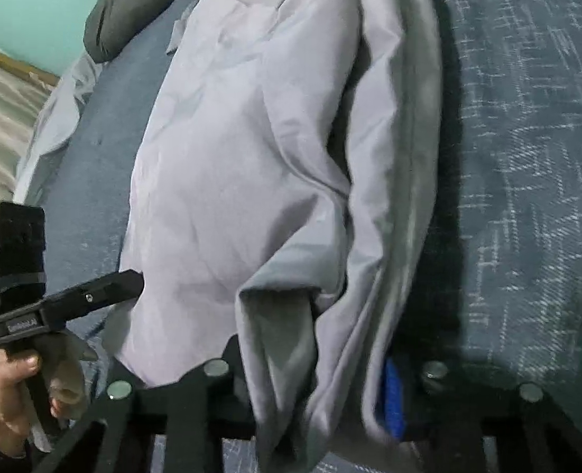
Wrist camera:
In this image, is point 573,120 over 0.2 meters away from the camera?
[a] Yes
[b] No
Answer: b
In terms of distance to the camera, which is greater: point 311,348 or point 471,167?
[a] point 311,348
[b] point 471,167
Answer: b
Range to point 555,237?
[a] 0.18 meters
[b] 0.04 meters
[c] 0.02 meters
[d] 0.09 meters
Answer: d
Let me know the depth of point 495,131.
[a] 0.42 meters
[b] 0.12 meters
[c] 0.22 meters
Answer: b
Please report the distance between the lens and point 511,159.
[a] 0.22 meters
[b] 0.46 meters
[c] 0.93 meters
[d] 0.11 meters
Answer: d
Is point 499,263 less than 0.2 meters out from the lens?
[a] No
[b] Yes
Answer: b
